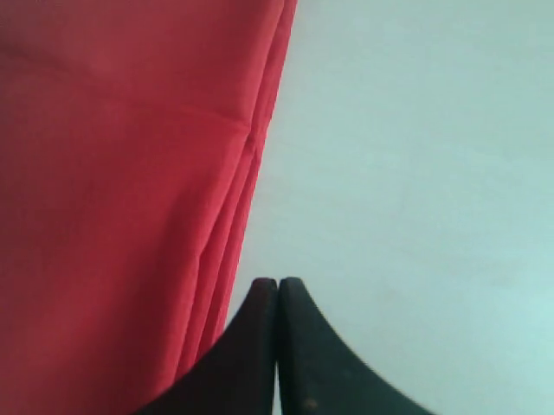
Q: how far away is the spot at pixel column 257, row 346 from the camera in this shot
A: 8.1 cm
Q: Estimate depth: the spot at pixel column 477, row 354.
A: 27.7 cm
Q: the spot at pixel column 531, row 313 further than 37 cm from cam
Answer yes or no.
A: no
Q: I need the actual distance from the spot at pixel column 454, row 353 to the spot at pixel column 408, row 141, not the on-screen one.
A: 14.1 cm
